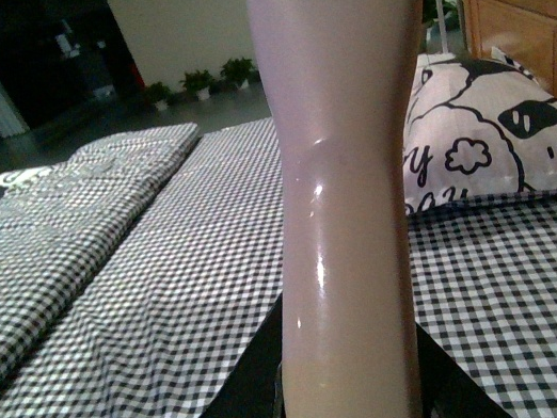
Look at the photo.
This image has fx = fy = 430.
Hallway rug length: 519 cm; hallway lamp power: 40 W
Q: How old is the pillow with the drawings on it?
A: I can't tell the pillow's age from a photo.
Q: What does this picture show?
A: A glossy beige, handle-like object stands upright close to the camera, in front of a bed with black-and-white checked bedding and a light pillow with dark line drawings.
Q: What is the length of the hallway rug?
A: The hallway rug is 519 cm long.
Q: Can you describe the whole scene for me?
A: A smooth, shiny beige object rises through the middle of the view, with dark gripper parts around its lower end. Behind it is a bed covered in black-and-white checked fabric, with a pale pillow printed with dark line drawings. Some small green potted plants stand by a light wall in the background.
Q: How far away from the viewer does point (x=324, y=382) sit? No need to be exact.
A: 3 inches
